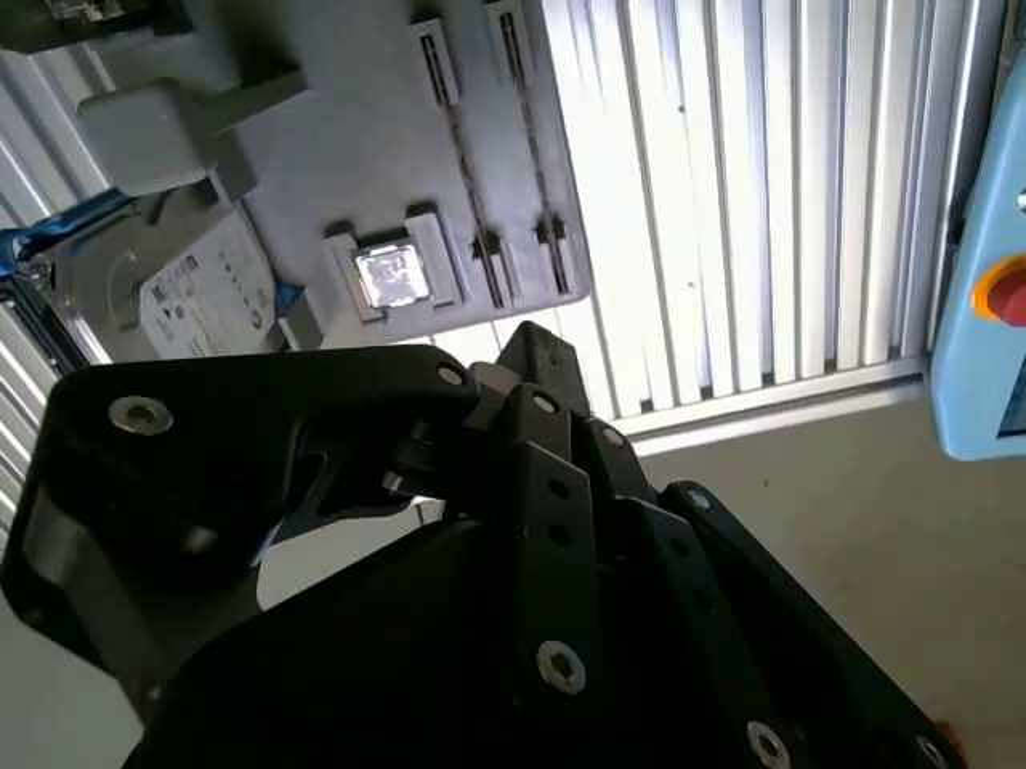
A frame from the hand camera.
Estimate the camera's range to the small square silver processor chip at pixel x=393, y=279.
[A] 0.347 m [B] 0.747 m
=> A
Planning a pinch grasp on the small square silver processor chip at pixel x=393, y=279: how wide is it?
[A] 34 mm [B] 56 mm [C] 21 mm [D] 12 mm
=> A
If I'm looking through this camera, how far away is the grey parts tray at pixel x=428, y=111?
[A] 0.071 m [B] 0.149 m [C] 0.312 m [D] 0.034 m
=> C
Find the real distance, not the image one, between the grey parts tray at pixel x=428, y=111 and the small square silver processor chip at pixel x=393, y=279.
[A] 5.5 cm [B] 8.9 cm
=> B
